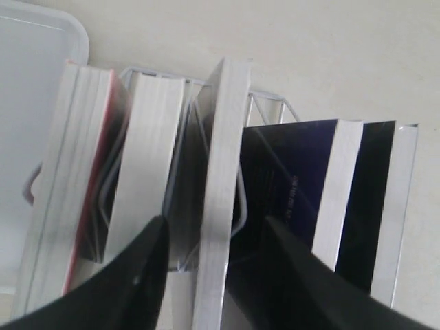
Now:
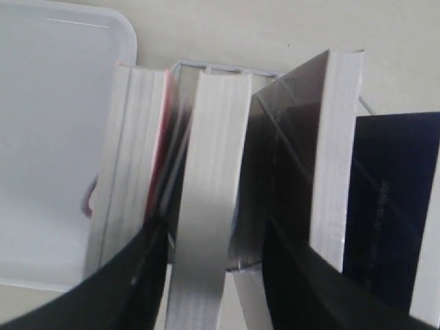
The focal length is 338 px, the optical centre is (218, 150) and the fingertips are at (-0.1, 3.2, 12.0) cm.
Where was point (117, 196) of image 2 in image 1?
[59, 181]
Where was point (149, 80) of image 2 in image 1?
[95, 77]
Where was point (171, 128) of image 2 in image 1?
[114, 124]
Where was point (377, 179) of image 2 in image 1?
[290, 175]
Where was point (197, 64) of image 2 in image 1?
[148, 71]
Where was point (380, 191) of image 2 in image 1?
[292, 185]
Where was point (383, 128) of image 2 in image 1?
[294, 132]
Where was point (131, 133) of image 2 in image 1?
[76, 125]
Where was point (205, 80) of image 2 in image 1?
[144, 80]
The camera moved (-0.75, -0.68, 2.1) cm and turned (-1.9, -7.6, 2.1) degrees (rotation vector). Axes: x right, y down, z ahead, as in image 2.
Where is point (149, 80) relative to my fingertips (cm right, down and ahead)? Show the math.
In image 1: (95, 77)
Lens distortion: small, but the point shifts too little to triangulate reliably
Estimated depth ≈ 10.8 cm
Right of the camera = (x - centre x) * depth / focal length = (149 - 218) * 10.8 / 338 = -2.2 cm
Down from the camera = (y - centre y) * depth / focal length = (80 - 150) * 10.8 / 338 = -2.2 cm
From the fingertips = (right, down, depth) - fingertips = (-2.2, -2.2, 10.8) - (-0.1, 3.2, 12.0) = (-2.1, -5.4, -1.2) cm
Would closing now pinch that exact spot? no
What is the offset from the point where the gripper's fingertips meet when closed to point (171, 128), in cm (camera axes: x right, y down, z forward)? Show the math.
In image 1: (114, 124)
Lens distortion: small
Corrected for the turn = (114, 124) rotated by (1.9, 7.6, -2.1) degrees = (160, 117)
Disparity in x = 160 - 171 = -11 px
Pixels from centre = 160 - 218 = -58 px
Depth = (focal length * move right - pixels from centre * move ahead) / disparity = (338 * (-0.75) - (-58) * 2.1) / (-11) = (-253.5 - (-121.8)) / (-11) = -131.7 / (-11) = 12.0 cm
Right of the camera = (x - centre x) * depth / focal length = (171 - 218) * 12.0 / 338 = -1.7 cm
Down from the camera = (y - centre y) * depth / focal length = (128 - 150) * 12.0 / 338 = -0.8 cm
From the fingertips = (right, down, depth) - fingertips = (-1.7, -0.8, 12.0) - (-0.1, 3.2, 12.0) = (-1.6, -4.0, 0.0) cm
Would closing now pinch that exact spot? no
